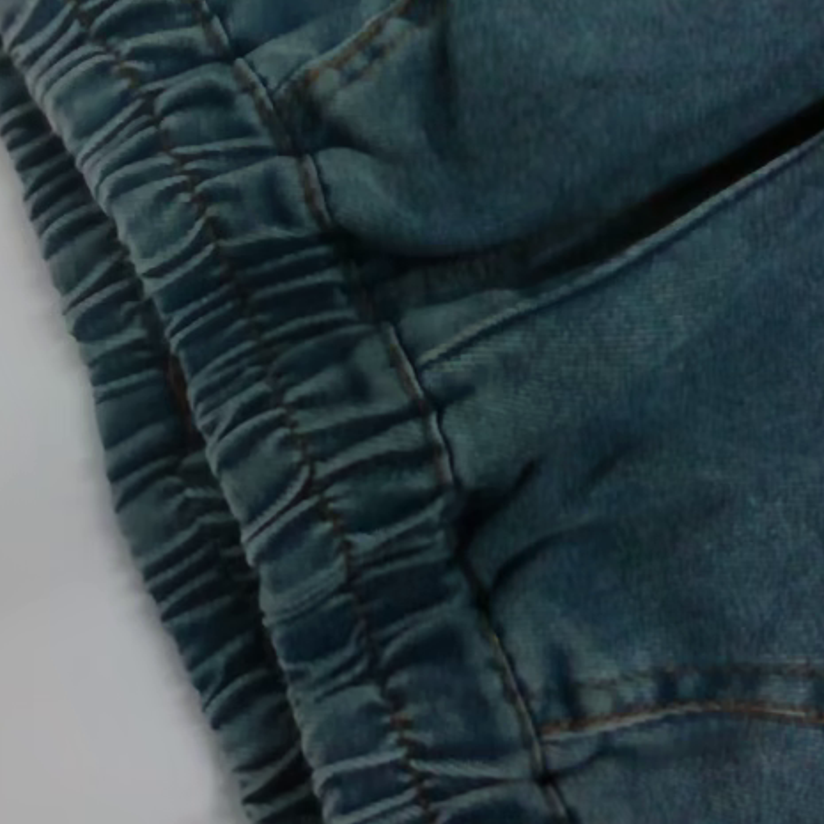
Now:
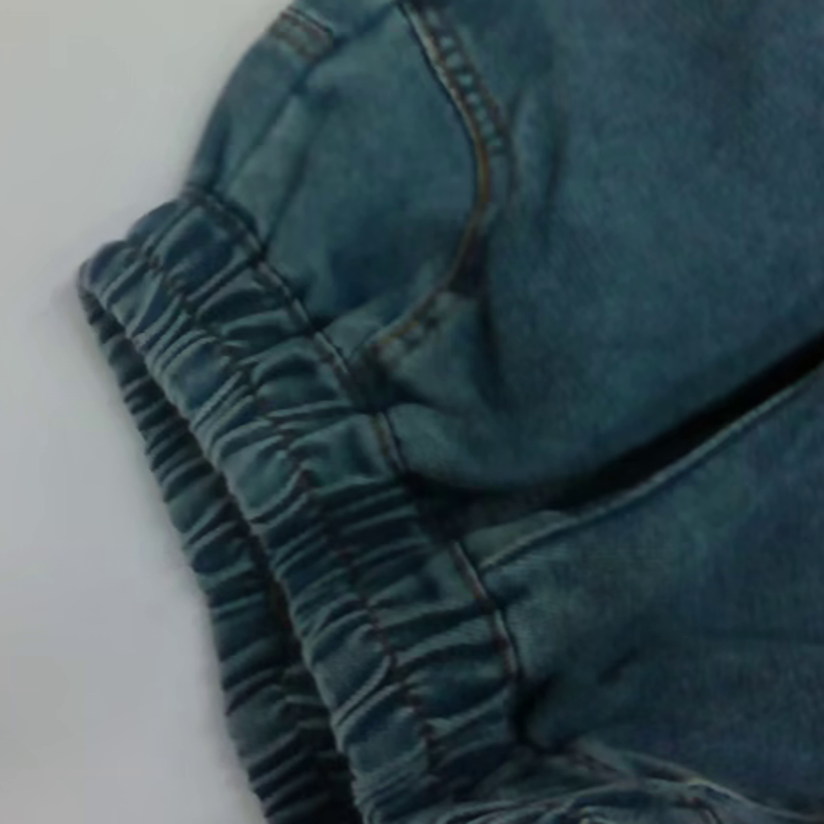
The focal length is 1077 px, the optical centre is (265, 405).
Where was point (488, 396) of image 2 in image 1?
[437, 140]
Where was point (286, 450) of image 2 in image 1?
[190, 193]
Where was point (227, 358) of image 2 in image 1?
[126, 82]
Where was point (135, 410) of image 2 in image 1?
[13, 145]
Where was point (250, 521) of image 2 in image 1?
[143, 276]
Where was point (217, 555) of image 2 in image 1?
[103, 321]
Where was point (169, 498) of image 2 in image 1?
[50, 254]
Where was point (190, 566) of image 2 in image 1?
[72, 333]
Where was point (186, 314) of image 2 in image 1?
[79, 26]
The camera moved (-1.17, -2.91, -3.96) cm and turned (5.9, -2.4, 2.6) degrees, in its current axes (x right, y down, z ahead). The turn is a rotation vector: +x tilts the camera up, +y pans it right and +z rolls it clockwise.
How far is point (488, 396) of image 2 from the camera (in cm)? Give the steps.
In image 1: (437, 140)
Lens distortion: small
Corrected for the turn = (437, 140) rotated by (-5.9, 2.4, -2.6) degrees = (470, 245)
Shift in y = 245 - 396 = -151 px
Pixels from centre = 245 - 405 = -160 px
Depth = (focal length * move down - pixels from centre * move ahead) / shift = (1077 * (-2.91) - (-160) * (-3.96)) / (-151) = (-3134.07 - 633.6) / (-151) = -3767.67 / (-151) = 25.0 cm
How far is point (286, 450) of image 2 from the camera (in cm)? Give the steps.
In image 1: (190, 193)
Lens distortion: small
Corrected for the turn = (190, 193) rotated by (-5.9, 2.4, -2.6) degrees = (229, 309)
Shift in y = 309 - 450 = -141 px
Pixels from centre = 309 - 405 = -96 px
Depth = (focal length * move down - pixels from centre * move ahead) / shift = (1077 * (-2.91) - (-96) * (-3.96)) / (-141) = (-3134.07 - 380.16) / (-141) = -3514.23 / (-141) = 24.9 cm
